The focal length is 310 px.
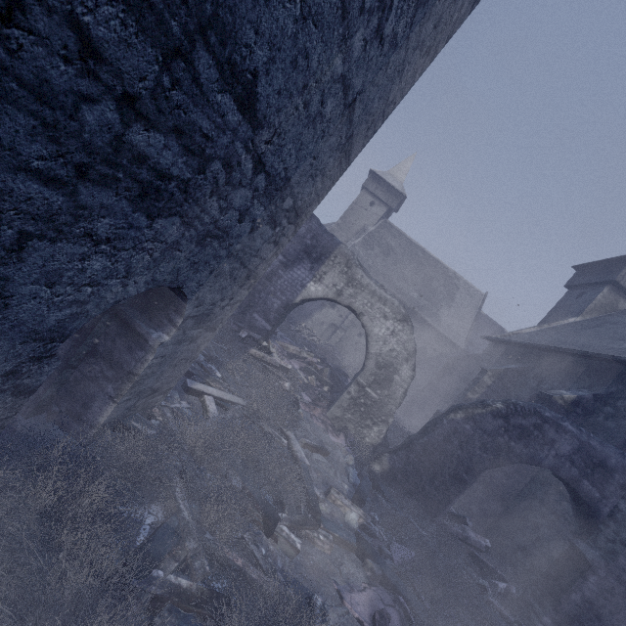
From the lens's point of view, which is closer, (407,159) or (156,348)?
(156,348)

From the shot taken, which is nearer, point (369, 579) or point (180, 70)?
point (180, 70)

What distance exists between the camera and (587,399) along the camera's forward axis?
9.85m

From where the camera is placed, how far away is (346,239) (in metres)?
30.1

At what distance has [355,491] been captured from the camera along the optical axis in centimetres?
601

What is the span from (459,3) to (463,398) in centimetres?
1419

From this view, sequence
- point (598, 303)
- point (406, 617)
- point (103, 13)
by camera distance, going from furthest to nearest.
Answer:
point (598, 303) → point (406, 617) → point (103, 13)

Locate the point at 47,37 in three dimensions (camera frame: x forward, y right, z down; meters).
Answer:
(0.87, -0.74, -0.77)

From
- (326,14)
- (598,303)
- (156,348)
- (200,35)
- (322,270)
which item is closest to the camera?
(200,35)

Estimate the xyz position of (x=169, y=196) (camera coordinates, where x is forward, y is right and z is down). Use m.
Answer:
(1.69, -0.77, -0.63)

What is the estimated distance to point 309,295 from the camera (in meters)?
9.38

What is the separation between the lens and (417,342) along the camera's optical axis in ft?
88.6

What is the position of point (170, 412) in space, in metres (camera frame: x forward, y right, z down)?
(4.18, -1.90, 1.33)

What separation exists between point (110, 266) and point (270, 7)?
1462 mm

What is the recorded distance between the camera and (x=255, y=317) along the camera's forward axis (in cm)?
959

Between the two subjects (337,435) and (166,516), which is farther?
(337,435)

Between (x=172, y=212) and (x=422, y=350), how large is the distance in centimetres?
2779

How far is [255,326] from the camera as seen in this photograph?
9.57 m

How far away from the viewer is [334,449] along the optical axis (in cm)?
756

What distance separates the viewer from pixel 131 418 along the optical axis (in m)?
3.54

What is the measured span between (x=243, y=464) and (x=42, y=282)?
3.49 meters

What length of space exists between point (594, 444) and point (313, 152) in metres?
8.80

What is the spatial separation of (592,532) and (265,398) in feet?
26.1
